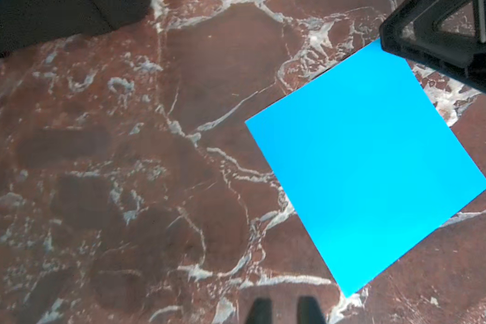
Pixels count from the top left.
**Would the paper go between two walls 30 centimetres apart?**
yes

